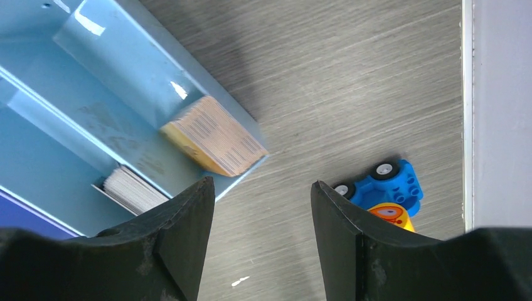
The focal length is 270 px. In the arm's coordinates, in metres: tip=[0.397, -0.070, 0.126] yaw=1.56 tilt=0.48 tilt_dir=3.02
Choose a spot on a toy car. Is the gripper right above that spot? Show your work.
Toy car: at (390, 185)
Going straight down, the gripper lands at: (260, 156)
Error right in the picture: about 0.127 m
Error up in the picture: about -0.058 m
Picture right, in the arm's axes = (cos(yaw), sin(yaw)) = (cos(1.56), sin(1.56)) = (0.011, 1.000)
Picture up, in the arm's axes = (-sin(yaw), cos(yaw)) = (-1.000, 0.011)
Move = error right * picture right + error up * picture up = 0.127 * (0.011, 1.000) + (-0.058) * (-1.000, 0.011) = (0.059, 0.126) m
Target = tip + move = (0.397, -0.070) + (0.059, 0.126) = (0.456, 0.056) m
Distance to move = sqrt(0.059^2 + 0.126^2) = 0.139 m
Lined up (within 0.02 m)? 0.139 >= 0.02, so no
